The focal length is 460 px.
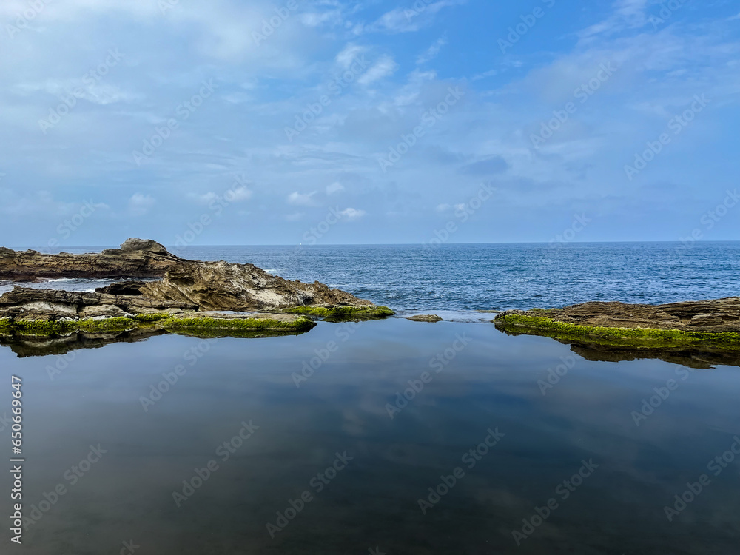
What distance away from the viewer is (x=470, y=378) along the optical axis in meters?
18.6

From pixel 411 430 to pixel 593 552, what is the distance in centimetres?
588

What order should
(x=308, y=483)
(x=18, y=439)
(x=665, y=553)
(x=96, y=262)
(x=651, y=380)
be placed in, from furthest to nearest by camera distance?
1. (x=96, y=262)
2. (x=651, y=380)
3. (x=18, y=439)
4. (x=308, y=483)
5. (x=665, y=553)

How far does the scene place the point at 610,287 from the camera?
6075cm

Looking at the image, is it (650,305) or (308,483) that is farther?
(650,305)

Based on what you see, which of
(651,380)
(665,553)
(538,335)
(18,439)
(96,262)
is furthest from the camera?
(96,262)

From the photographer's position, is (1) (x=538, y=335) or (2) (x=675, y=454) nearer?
(2) (x=675, y=454)

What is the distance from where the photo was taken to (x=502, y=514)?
9586 millimetres

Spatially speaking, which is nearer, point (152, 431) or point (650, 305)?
point (152, 431)

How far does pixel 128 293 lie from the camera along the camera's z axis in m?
42.5

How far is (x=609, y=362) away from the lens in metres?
21.6

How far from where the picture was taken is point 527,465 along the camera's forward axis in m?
11.5

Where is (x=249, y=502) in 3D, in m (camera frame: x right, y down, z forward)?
(-2.63, 4.89, 9.98)

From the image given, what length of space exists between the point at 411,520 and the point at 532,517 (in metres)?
2.52

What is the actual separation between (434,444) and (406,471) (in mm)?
1676

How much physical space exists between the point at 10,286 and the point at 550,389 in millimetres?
65568

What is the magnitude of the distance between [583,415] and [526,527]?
264 inches

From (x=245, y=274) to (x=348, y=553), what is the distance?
33.2 meters

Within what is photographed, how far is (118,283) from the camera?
42.4 m

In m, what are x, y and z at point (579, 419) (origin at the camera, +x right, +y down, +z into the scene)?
(6.61, 4.46, 14.48)

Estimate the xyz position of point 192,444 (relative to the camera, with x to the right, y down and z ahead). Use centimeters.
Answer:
(-492, 461, 1270)

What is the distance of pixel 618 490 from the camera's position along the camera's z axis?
1051cm

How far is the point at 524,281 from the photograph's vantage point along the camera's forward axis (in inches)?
2704
